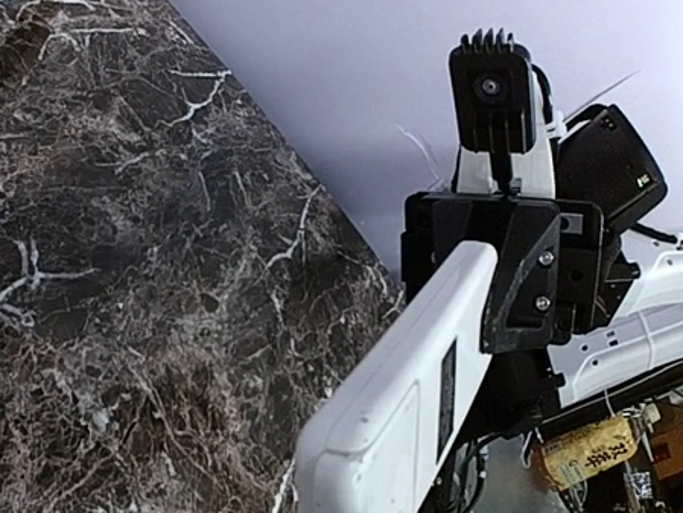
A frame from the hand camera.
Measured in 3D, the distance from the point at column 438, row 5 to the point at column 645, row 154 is 15.2 in.
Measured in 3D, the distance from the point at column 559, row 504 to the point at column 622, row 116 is 30.3 in.
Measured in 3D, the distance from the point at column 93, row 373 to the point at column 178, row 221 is 6.1 in.
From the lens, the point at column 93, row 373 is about 10.4 in away.
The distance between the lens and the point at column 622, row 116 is 11.2 in.
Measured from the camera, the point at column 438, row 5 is 22.5 in away.
